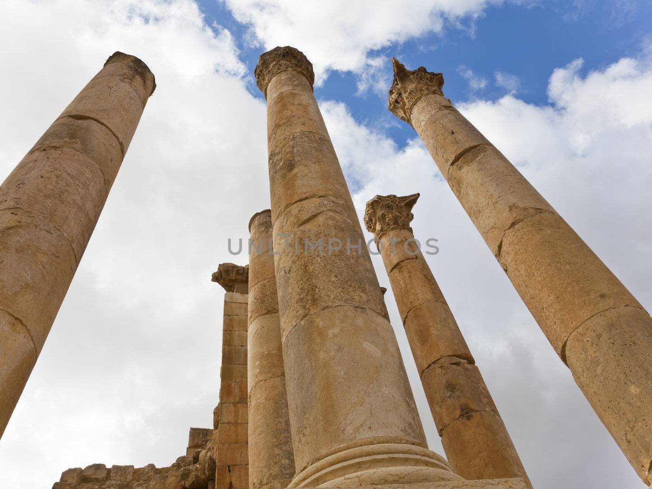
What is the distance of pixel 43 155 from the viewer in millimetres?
9073

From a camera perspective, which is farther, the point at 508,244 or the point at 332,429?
the point at 508,244

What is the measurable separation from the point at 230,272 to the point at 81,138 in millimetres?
10562

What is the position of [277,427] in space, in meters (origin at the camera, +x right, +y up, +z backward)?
(-1.05, -3.96, -11.14)

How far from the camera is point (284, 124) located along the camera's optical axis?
11.6 meters

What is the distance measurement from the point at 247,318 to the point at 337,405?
1069 centimetres

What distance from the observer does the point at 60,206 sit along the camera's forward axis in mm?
8260

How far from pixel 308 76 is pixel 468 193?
19.9 ft

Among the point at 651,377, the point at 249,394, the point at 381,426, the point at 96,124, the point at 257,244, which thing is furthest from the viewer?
the point at 257,244

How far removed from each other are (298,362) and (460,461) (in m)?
8.14

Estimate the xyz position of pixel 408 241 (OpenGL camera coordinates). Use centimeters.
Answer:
(324, 12, -2007)

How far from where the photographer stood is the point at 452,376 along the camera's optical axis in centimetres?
1484

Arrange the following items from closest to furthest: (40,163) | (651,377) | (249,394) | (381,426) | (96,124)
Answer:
(381,426) → (651,377) → (40,163) → (96,124) → (249,394)

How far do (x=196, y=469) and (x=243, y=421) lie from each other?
6.64 feet

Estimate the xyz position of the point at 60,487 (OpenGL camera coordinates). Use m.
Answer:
(-7.95, -7.29, -15.47)

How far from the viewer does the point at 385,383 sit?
20.4ft

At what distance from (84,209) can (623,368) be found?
876 cm

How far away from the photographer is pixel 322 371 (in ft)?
21.2

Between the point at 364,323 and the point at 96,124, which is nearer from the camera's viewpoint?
the point at 364,323

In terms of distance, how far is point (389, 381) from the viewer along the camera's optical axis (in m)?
6.28

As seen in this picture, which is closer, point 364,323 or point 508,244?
point 364,323

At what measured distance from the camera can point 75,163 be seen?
9.16m

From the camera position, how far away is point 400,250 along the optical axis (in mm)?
19391
